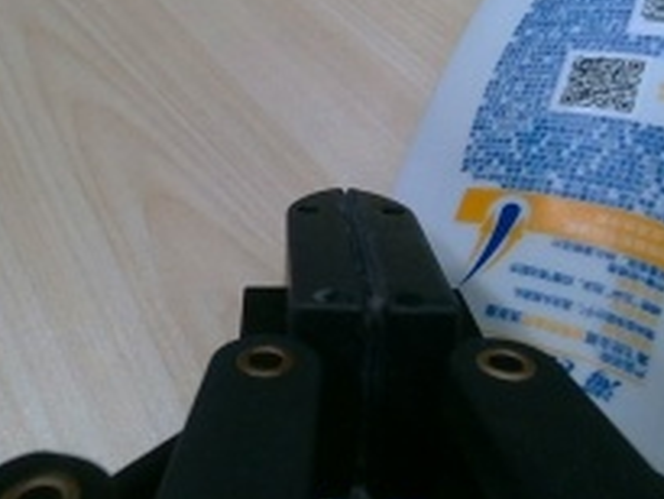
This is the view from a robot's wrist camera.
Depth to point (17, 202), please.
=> 17.6 cm
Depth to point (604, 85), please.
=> 12.6 cm
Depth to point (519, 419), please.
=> 6.5 cm
